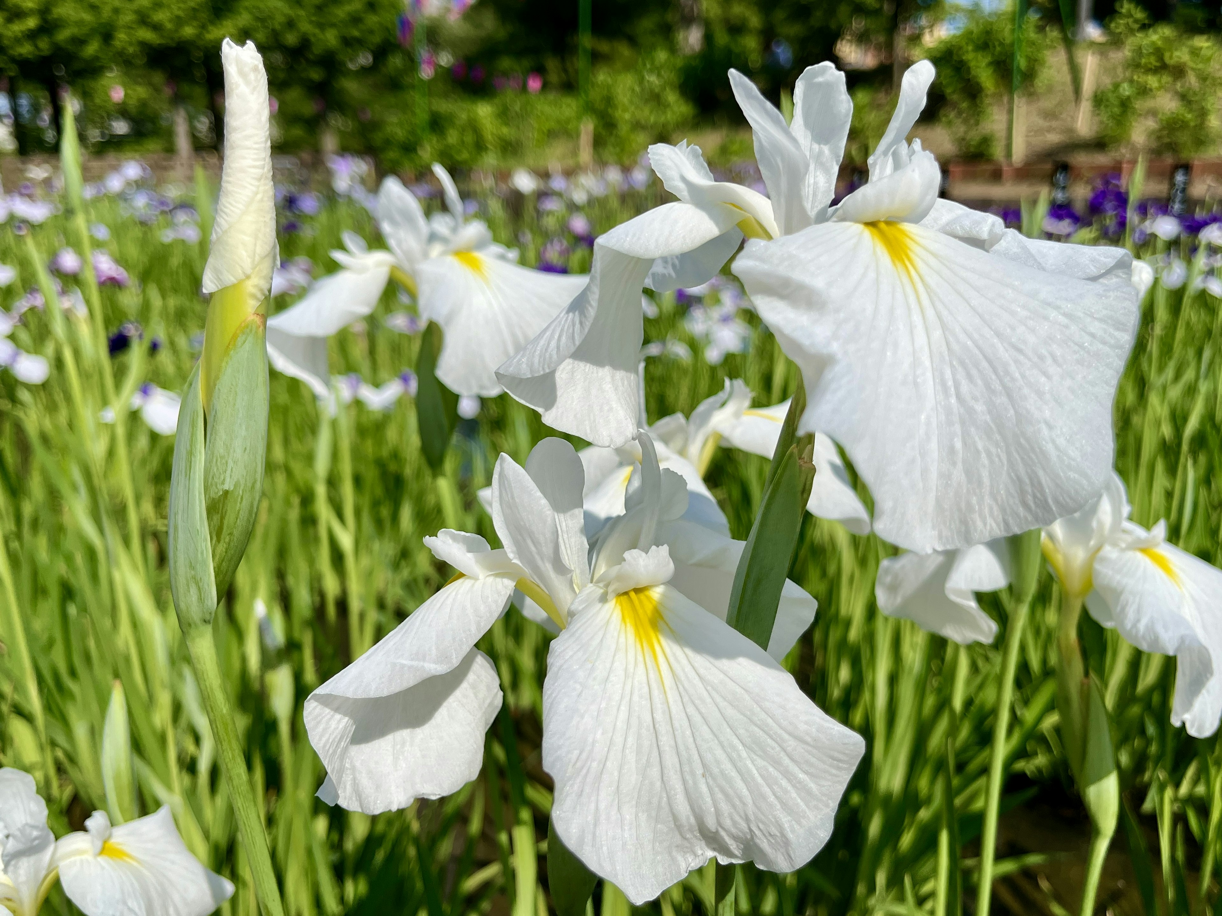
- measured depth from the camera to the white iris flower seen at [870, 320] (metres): 0.246
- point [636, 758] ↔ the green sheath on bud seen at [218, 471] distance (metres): 0.113
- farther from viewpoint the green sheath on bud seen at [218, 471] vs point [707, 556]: point [707, 556]
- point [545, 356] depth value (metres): 0.268
